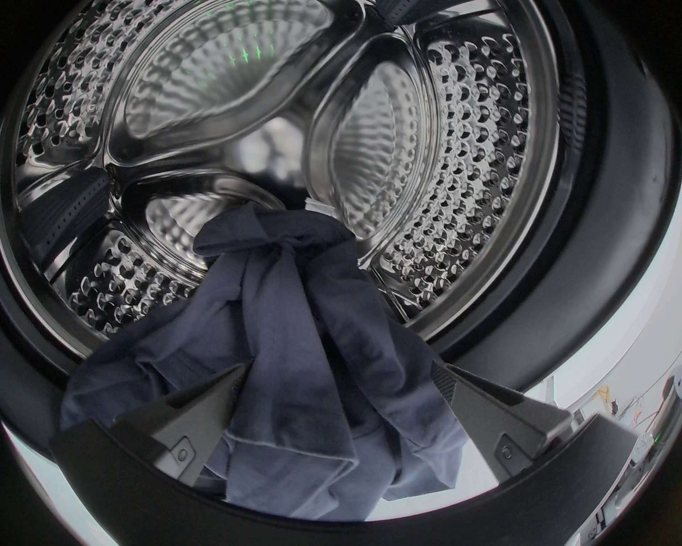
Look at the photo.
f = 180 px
Please determine how far apart the spot at pixel x=339, y=107 and the spot at pixel x=378, y=125 are.
[A] 11.7 centimeters [B] 7.2 centimeters
Answer:
B
Compared with the spot at pixel x=453, y=168, is the spot at pixel x=274, y=119 closer to the camera?
[A] Yes [B] No
Answer:
A
The spot at pixel x=433, y=183 is how far from the camera?
[A] 26.5 centimeters [B] 5.2 centimeters [C] 15.4 centimeters [D] 8.9 centimeters
Answer:
A
Report the point-to-point distance between the spot at pixel x=453, y=168 and the spot at pixel x=274, y=119.
[A] 25.1 centimeters [B] 49.8 centimeters [C] 196.0 centimeters [D] 98.8 centimeters
Answer:
A
Using depth, how far is the spot at pixel x=428, y=157 from the spot at pixel x=220, y=198?
[A] 17.8 centimeters [B] 32.3 centimeters
Answer:
B
